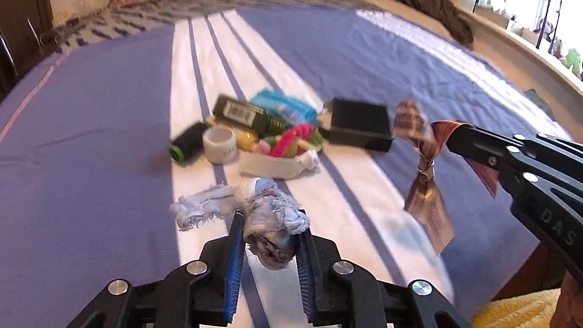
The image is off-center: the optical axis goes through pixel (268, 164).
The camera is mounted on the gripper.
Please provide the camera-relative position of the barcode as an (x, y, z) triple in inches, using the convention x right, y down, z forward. (-1.5, -1.7, 10.7)
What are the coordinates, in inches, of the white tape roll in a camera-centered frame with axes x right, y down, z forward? (-2.1, -0.5, 10.4)
